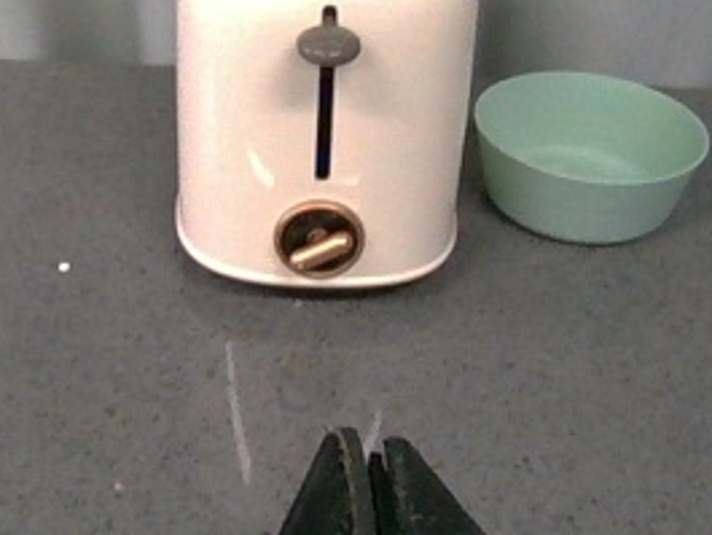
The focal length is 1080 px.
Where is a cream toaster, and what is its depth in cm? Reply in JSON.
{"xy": [326, 30], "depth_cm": 40.9}
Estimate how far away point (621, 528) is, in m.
0.393
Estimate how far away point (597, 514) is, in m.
0.398
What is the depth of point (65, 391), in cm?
45.6
